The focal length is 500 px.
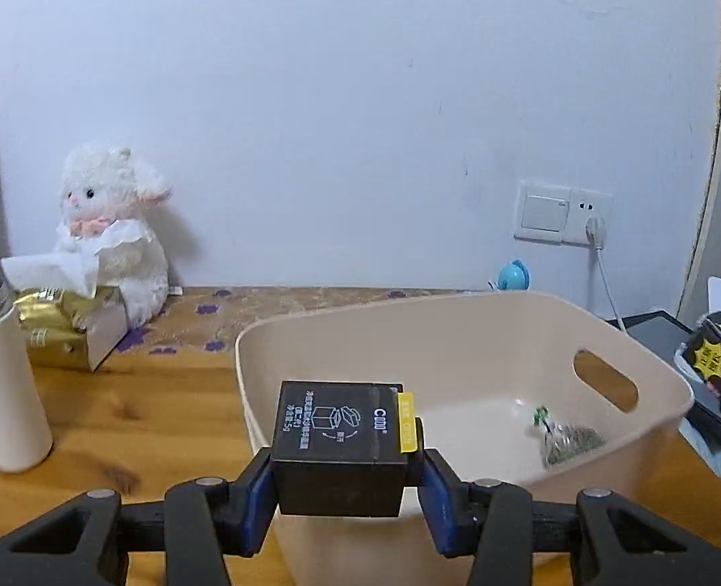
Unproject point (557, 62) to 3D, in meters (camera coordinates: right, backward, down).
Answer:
(0.286, -0.637, -0.342)

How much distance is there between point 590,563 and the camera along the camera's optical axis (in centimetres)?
6.9

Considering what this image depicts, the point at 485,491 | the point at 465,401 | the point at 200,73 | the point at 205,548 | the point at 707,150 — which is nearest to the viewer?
the point at 205,548

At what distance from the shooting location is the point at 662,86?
660mm

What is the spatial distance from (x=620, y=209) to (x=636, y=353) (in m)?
0.476

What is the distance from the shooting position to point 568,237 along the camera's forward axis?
0.744 m

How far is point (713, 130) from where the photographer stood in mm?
696

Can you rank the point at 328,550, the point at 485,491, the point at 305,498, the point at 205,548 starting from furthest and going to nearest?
the point at 328,550 → the point at 305,498 → the point at 485,491 → the point at 205,548

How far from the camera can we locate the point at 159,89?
0.591 meters

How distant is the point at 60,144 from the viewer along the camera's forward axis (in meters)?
0.594

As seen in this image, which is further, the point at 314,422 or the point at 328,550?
the point at 328,550

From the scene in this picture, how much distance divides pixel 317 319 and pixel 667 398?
0.274 metres

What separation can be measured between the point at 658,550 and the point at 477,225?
67.9cm

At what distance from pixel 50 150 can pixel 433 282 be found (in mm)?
604

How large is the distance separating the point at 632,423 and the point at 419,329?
0.641 feet

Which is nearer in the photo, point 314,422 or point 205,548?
point 205,548

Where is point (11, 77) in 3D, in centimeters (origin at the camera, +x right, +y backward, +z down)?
(-49.3, -53.9, -32.3)

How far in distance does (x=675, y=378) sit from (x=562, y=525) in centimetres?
29.4

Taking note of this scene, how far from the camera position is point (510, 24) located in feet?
1.998

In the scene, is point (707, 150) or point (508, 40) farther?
point (707, 150)

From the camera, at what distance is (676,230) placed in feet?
2.517

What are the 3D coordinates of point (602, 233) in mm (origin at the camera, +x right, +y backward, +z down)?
(392, -742, -103)

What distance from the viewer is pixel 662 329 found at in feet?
2.419
